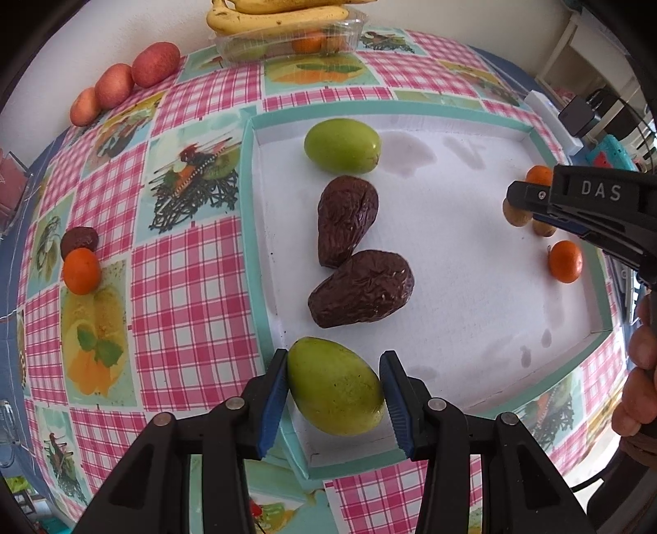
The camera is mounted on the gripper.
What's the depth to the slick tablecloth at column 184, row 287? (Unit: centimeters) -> It's 14.8 cm away.
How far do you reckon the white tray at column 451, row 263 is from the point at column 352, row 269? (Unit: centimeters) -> Straight line: 7.7 cm.
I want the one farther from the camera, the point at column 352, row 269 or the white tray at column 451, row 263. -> The white tray at column 451, row 263 is more distant.
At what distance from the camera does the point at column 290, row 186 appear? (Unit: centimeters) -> Around 16.2 cm.
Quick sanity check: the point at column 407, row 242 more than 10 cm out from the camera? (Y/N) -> Y.
